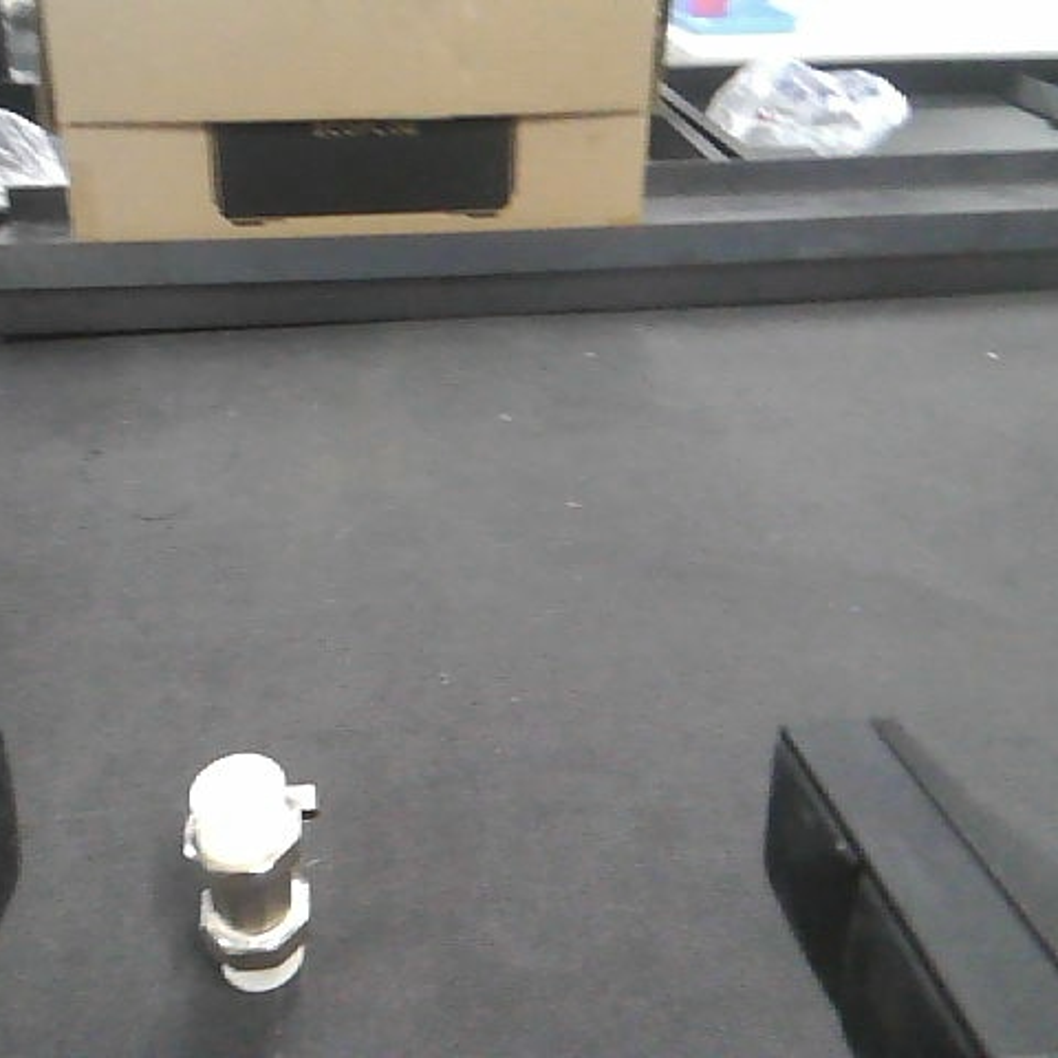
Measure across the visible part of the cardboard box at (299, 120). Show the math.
True size ≈ 45.3 cm
Opposite edges: (60, 120), (646, 120)
Size in the image = 646 − 60 = 586 px
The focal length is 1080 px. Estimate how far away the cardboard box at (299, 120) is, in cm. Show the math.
Distance from the camera = focal length × true size ÷ size in the image = 1080 × 45.3 ÷ 586 = 83.5 cm
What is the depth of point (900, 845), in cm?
8.9
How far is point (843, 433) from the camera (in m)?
0.753
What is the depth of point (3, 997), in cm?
41.1
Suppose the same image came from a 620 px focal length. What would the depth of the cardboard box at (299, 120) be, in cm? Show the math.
Distance from the camera = focal length × true size ÷ size in the image = 620 × 45.3 ÷ 586 = 47.9 cm
